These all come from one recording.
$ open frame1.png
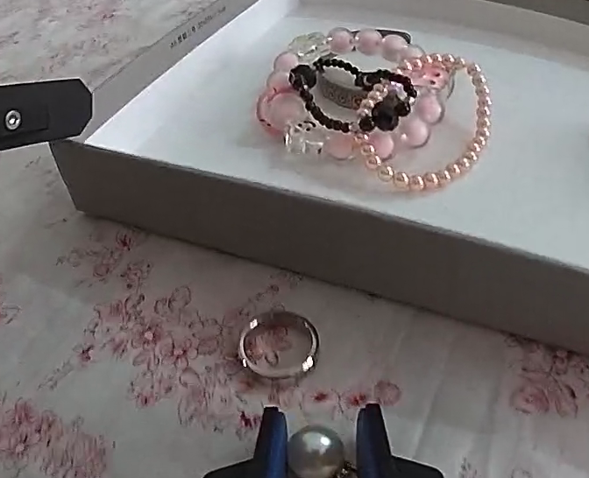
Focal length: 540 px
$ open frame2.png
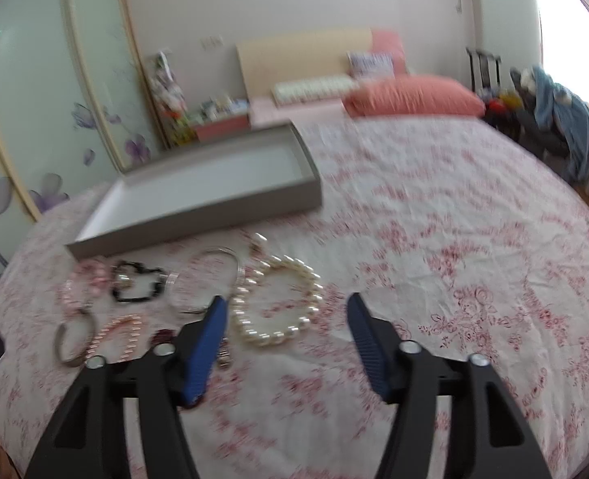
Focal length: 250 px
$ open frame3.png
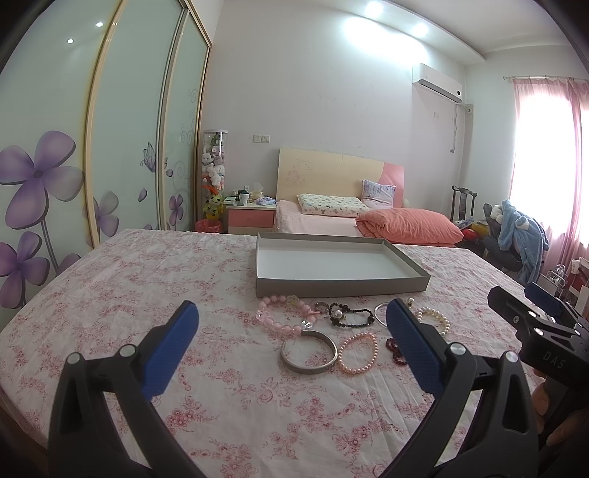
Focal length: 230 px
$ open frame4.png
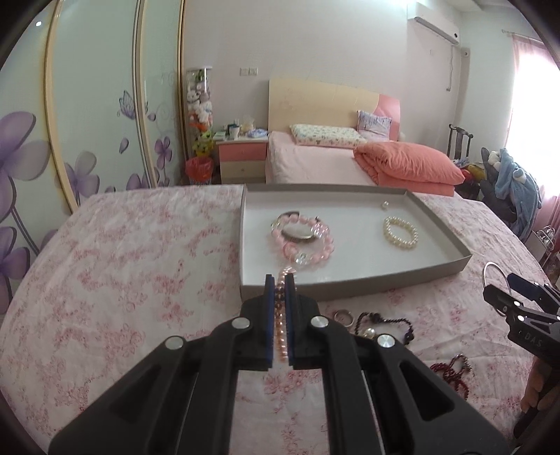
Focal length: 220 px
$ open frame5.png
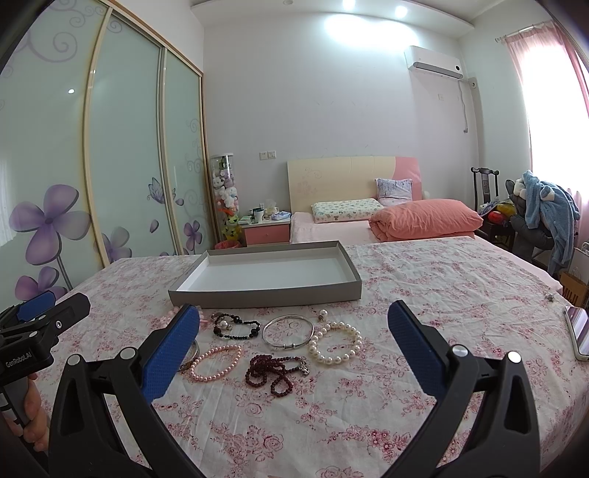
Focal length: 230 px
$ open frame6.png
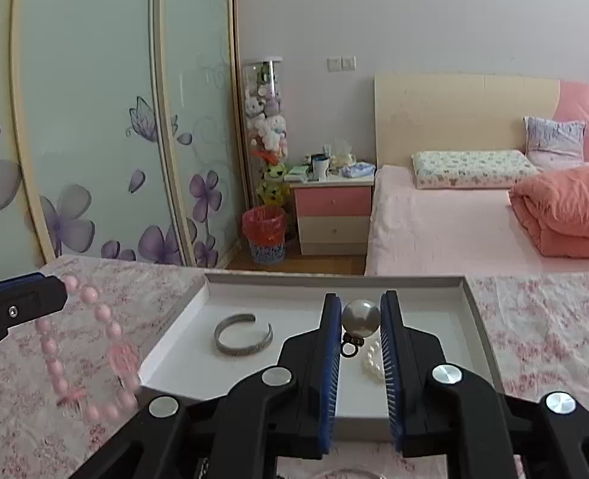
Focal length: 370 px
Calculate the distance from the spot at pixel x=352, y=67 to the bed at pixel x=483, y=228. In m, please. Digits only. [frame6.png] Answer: 1.348
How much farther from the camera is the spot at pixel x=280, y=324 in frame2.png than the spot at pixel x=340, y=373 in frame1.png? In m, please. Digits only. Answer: 0.023
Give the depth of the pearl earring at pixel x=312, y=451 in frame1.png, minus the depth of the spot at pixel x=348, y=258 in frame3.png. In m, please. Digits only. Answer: -0.389
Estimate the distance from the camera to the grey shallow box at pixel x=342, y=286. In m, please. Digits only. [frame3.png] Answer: 0.346
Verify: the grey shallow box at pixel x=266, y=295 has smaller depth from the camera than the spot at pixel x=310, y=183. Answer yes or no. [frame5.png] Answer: yes
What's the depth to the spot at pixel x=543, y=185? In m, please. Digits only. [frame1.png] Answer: 0.182
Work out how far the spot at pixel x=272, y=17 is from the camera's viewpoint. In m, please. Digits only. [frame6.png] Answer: 2.063
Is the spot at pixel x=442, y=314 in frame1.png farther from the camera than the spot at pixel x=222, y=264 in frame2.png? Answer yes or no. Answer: no
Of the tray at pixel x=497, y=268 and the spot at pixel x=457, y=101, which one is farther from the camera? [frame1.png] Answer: spot at pixel x=457, y=101
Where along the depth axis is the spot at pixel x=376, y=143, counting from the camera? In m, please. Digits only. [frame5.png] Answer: 2.224
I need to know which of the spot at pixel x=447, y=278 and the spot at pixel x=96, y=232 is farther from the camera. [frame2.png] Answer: spot at pixel x=96, y=232
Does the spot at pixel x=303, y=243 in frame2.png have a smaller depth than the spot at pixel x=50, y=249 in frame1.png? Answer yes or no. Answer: no
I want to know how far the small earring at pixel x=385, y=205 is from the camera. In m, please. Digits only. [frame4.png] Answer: 0.366
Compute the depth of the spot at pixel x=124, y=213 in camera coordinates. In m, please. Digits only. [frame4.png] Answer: 0.326
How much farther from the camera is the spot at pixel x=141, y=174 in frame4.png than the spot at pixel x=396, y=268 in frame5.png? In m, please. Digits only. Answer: 0.794
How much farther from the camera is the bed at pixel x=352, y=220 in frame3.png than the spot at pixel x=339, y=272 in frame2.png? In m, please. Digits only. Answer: 1.748
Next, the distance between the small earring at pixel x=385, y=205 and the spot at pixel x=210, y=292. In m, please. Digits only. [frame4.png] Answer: 0.330
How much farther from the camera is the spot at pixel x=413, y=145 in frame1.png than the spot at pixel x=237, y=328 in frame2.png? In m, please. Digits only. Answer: 0.029
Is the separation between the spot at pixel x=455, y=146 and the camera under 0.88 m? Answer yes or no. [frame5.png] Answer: no
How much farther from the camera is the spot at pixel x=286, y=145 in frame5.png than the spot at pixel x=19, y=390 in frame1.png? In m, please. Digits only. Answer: 2.124
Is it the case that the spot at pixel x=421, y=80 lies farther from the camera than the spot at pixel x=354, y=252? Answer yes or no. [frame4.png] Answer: yes
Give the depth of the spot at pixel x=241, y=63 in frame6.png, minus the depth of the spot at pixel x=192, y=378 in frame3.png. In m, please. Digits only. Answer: 2.033
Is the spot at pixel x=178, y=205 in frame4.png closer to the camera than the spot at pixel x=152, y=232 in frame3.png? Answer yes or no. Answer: yes
